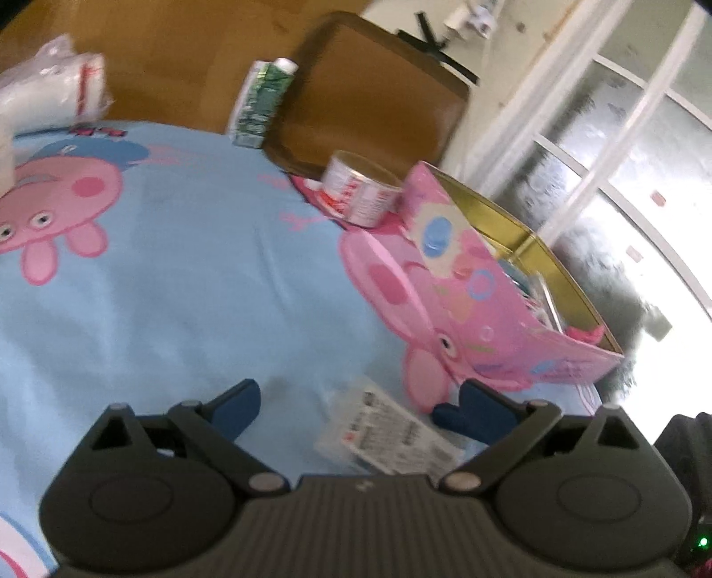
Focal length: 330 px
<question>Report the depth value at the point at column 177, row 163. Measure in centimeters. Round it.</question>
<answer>26</answer>
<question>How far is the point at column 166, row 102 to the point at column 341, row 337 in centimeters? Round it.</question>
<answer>41</answer>
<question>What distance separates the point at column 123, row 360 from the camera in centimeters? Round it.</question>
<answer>12</answer>
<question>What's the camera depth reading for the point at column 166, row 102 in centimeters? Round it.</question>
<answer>33</answer>
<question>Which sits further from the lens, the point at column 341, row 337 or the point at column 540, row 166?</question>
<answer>point at column 540, row 166</answer>
